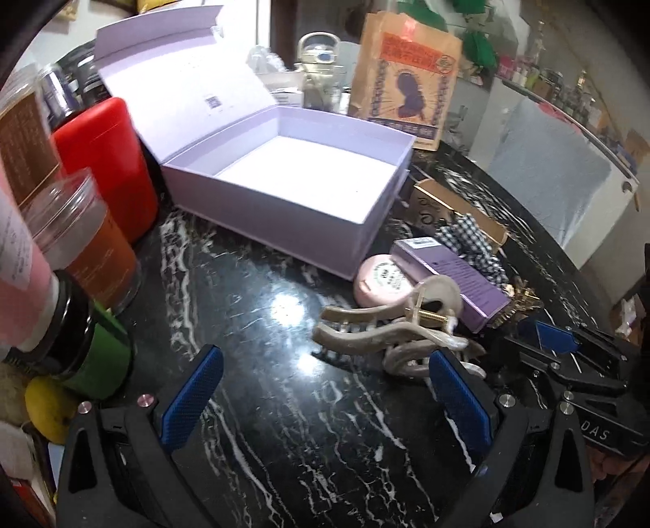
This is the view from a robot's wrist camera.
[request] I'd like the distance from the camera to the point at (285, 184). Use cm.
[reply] 27.6 cm
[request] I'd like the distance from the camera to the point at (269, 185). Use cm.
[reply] 27.4 cm
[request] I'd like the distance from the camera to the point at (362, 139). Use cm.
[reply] 31.9 cm
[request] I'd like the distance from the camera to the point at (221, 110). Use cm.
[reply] 25.6 cm
